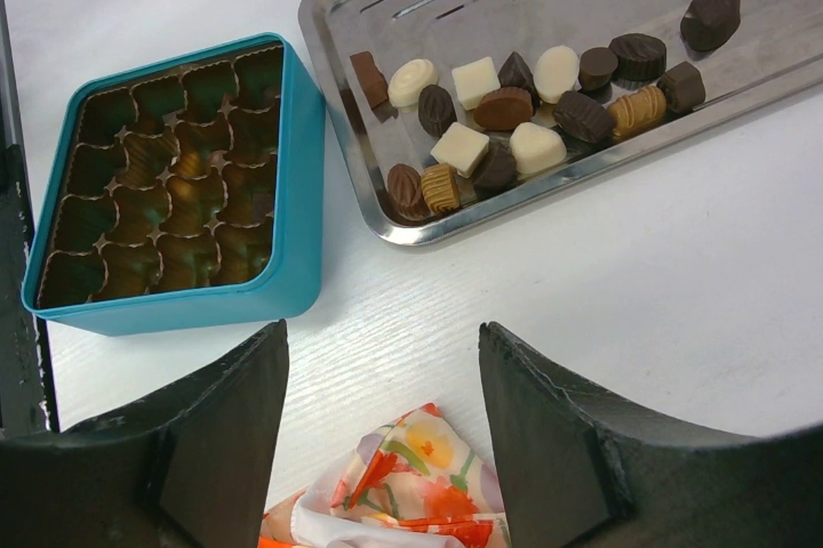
Q1. What's the straight-line gap from fingertip to the orange floral cloth at (418, 485) in cm? A rough figure will do. Just the number.
A1. 14

Q2. Is the chocolate at (637, 48) beyond where the jaws end up after a 12 cm advance along their pointing direction? (yes/no)
A2. Yes.

Q3. Let me know the depth of the tray at (801, 40). I need it in cm. A rough figure will do. Just the number.
A3. 29

Q4. Is the teal box at (159, 259) still farther away than 7 cm along the line the tool tip is pointing? (yes/no)
A4. Yes.

Q5. How far is the chocolate at (637, 48) displaced sideways from the gripper fingers in cm? A rough figure will do.
A5. 15 right

